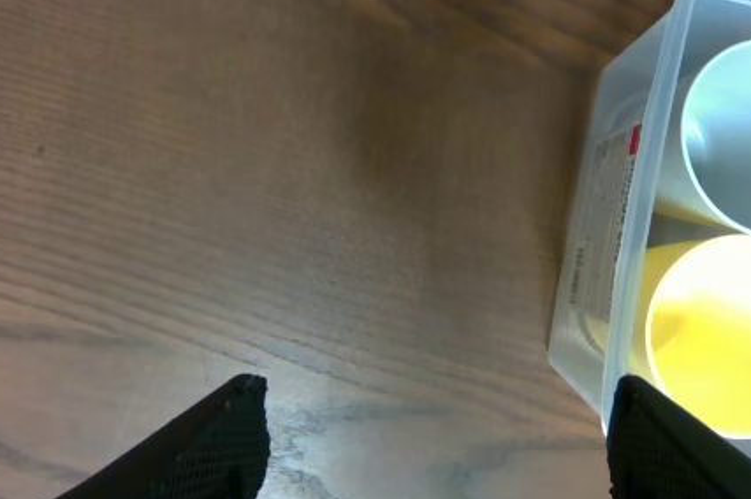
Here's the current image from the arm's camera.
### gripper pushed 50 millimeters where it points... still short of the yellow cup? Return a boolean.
true

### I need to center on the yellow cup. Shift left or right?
right

